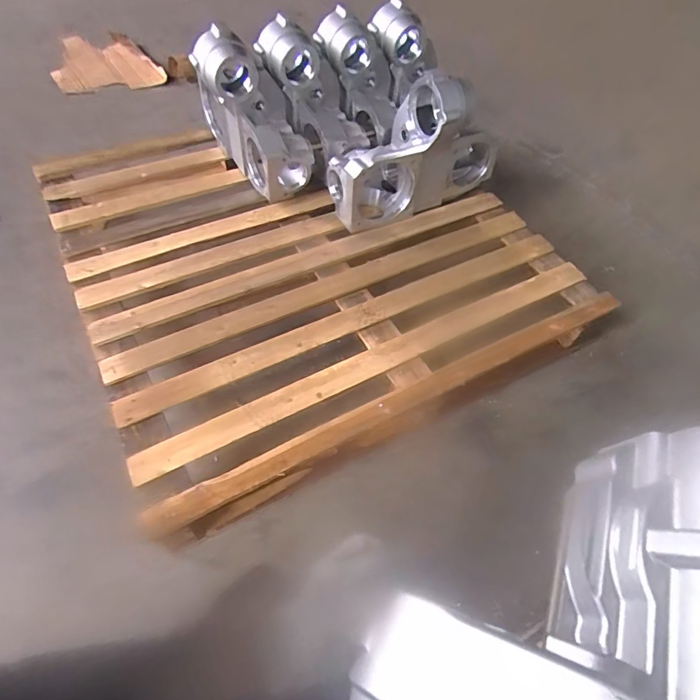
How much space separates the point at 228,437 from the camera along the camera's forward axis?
84.6 centimetres

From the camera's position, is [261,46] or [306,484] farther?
[261,46]

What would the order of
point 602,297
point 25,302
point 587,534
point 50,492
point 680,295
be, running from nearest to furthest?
point 587,534 < point 50,492 < point 602,297 < point 25,302 < point 680,295

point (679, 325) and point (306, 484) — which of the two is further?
point (679, 325)

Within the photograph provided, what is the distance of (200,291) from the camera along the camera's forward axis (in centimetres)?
103.4

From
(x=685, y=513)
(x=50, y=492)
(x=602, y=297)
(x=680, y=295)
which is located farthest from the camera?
(x=680, y=295)

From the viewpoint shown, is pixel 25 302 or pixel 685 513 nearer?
pixel 685 513

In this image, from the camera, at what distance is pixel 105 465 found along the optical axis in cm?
95.0

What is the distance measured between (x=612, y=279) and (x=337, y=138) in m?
0.892

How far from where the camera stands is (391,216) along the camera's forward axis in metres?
1.191

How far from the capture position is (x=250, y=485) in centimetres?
79.2

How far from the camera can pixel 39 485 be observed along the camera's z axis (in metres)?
0.928

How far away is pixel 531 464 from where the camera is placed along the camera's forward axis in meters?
1.001

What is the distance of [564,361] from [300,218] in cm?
78.0

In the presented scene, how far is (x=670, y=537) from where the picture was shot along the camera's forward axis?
0.317 m

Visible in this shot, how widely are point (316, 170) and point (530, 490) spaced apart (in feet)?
3.332

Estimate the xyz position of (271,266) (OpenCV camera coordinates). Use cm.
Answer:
(-18.9, -20.1, 108.8)

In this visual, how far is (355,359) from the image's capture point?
953 millimetres

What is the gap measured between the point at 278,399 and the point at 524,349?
0.541 m

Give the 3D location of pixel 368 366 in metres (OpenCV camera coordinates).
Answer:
(0.038, 0.035, 0.947)

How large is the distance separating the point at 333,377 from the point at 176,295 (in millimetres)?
415

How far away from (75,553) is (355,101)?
4.065ft

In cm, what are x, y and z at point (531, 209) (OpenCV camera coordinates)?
(58.8, -45.7, 146.7)
